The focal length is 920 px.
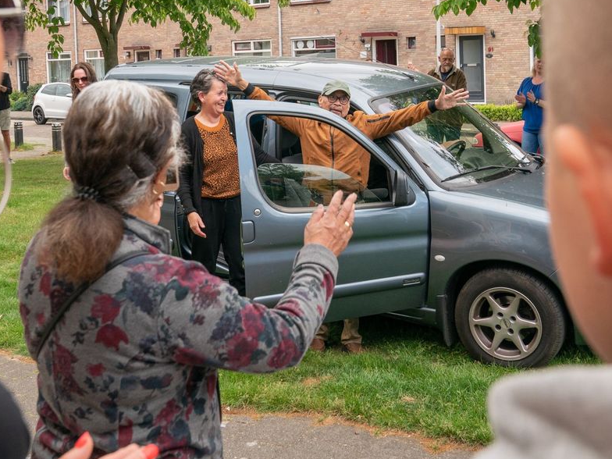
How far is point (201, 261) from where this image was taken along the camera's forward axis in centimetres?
745

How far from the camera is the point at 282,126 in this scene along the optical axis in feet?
21.5

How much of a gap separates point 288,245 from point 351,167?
0.70m

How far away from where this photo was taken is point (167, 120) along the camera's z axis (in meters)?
2.64

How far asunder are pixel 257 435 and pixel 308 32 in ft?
108

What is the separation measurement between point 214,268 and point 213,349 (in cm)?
528

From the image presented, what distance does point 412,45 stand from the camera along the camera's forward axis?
34887 mm

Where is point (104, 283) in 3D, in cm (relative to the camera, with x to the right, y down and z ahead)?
(-51, 14, 231)

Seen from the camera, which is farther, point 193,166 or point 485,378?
point 193,166

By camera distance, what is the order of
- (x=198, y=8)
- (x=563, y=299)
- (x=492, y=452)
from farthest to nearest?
(x=198, y=8) > (x=563, y=299) > (x=492, y=452)

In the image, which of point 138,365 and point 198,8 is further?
point 198,8

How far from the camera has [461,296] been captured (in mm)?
6312

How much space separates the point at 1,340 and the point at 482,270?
3682 millimetres

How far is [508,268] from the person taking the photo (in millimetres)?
6173

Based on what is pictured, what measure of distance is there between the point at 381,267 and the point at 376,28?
30.3 meters

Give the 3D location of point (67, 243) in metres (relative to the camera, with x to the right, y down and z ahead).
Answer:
(-0.61, 0.03, 2.34)

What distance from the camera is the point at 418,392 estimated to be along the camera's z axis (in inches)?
223

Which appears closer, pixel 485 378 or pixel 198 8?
pixel 485 378

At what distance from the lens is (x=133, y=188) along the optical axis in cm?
252

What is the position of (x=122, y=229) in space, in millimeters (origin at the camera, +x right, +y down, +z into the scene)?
(-480, 1, 2404)

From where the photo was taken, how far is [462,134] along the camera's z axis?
7086 mm

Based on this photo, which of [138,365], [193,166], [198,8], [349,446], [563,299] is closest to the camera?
[138,365]

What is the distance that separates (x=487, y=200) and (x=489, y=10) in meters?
28.4
